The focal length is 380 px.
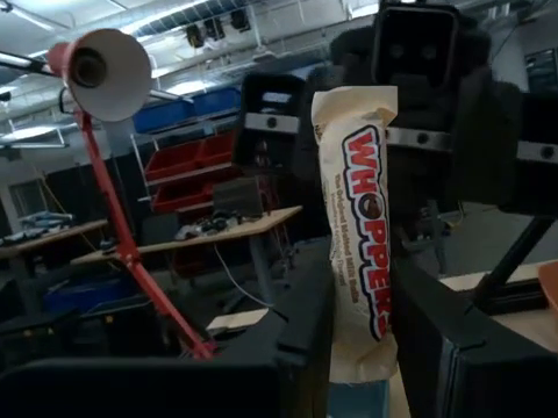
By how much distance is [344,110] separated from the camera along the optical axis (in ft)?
0.332

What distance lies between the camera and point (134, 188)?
3774 millimetres

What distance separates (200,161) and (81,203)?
134.1 cm

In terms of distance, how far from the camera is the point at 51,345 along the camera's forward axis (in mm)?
2495

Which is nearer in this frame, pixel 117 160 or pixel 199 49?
pixel 117 160

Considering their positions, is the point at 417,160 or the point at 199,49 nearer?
the point at 417,160

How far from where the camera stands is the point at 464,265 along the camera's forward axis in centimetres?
281.0

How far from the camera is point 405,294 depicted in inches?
3.15

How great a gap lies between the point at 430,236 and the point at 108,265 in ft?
8.928

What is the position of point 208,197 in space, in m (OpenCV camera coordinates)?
(-0.629, -0.101, 3.516)

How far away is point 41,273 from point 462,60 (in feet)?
12.317

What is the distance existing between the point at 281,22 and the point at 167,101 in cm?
154.7

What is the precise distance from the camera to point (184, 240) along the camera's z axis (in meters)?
2.724

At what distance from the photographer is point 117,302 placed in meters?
2.542

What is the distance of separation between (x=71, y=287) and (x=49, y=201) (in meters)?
1.471

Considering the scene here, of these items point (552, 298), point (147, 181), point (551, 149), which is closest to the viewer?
point (551, 149)

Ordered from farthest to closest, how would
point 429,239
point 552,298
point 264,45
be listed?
point 264,45, point 429,239, point 552,298

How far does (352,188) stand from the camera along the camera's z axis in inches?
3.74

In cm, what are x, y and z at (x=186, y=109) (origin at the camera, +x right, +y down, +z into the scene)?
(-88.1, -96.1, 374.9)

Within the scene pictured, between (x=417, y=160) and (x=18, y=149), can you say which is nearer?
(x=417, y=160)

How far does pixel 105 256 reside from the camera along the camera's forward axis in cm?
304.7

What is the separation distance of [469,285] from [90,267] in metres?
3.312

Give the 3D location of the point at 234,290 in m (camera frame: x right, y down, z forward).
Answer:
(-0.398, 0.746, 3.480)
